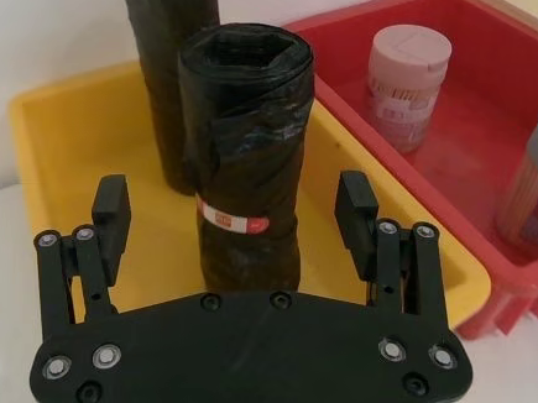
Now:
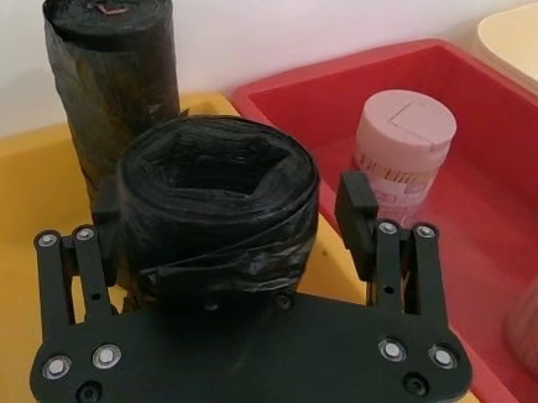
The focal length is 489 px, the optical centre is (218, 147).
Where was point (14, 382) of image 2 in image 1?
hidden
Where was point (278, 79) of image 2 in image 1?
[303, 23]
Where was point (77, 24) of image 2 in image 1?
out of view
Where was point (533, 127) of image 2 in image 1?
[528, 55]
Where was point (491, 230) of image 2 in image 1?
[491, 146]
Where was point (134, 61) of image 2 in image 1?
out of view
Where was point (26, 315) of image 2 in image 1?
hidden
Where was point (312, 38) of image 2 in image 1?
out of view
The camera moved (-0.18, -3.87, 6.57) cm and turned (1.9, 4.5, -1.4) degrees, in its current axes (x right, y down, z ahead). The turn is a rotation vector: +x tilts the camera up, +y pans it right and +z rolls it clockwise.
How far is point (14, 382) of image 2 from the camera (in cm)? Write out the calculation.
In image 1: hidden, so can't triangulate
Depth ≈ 23.6 cm
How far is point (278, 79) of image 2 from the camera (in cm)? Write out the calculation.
In image 1: (303, 23)
Lens distortion: small
Corrected for the turn = (303, 23) rotated by (-1.9, -4.5, 1.4) degrees = (266, 43)
Parallax in y = 43 - 79 = -36 px
Pixels from centre = 43 - 147 = -104 px
Depth = (focal length · move down - pixels from centre · move ahead) / parallax = (489 · (-3.87) - (-104) · 6.57) / (-36) = (-1892.43 - (-683.28)) / (-36) = -1209.15 / (-36) = 33.6 cm
